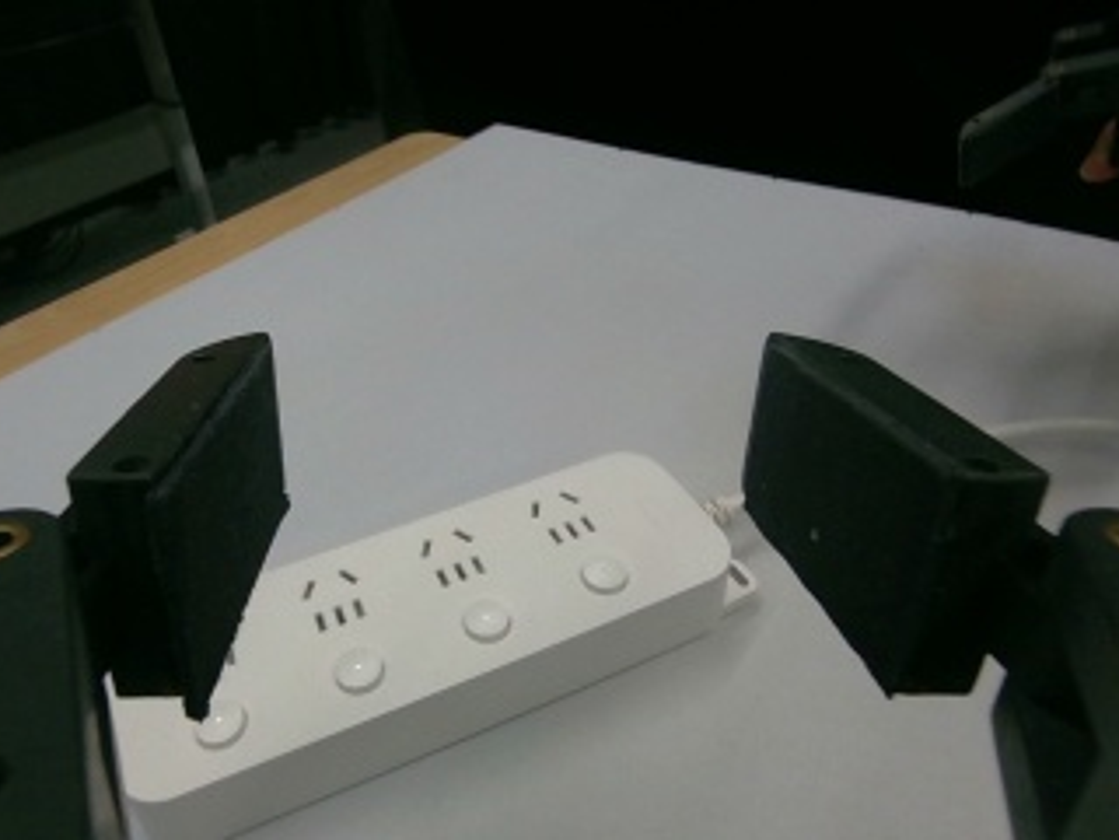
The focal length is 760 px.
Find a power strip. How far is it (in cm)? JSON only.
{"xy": [417, 635], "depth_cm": 23.8}
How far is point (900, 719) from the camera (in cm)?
23.4
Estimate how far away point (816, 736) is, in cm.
23.3
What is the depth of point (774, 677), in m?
0.250
